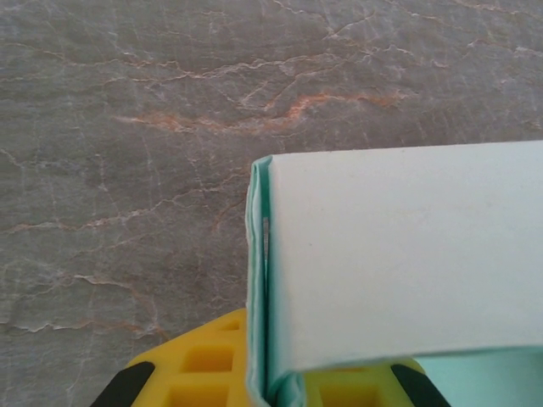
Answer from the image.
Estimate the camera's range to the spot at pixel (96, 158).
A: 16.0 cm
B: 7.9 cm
A

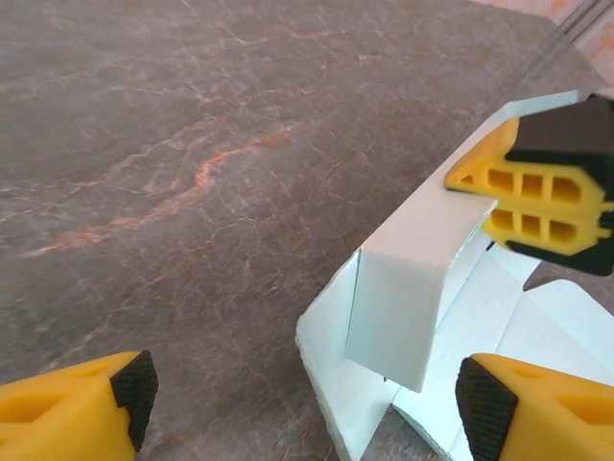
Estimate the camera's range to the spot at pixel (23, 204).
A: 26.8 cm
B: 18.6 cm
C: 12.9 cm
B

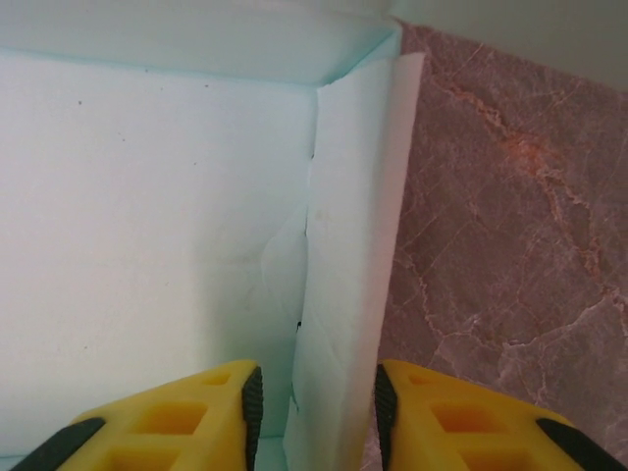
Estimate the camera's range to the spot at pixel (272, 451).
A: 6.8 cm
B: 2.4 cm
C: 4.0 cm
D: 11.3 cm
D

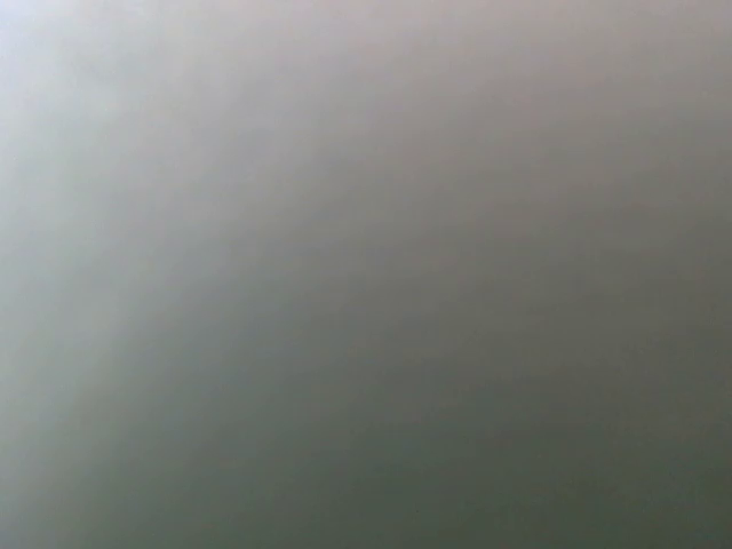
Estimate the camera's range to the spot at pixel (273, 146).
2.4 cm

